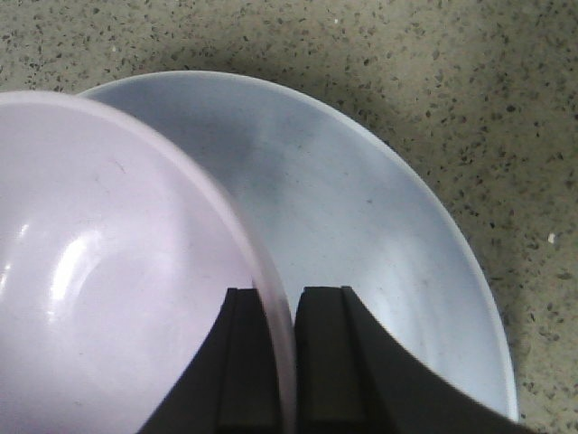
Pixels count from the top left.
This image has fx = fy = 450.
How far is point x=563, y=127 from me, looking through this camera in m? Answer: 0.167
How far is point x=494, y=184 from me, looking through this camera in m? Answer: 0.169
How far is point x=448, y=49 from me, looking through this camera in m? Answer: 0.177
How far is point x=470, y=26 from me, looking through this camera in m? Answer: 0.177
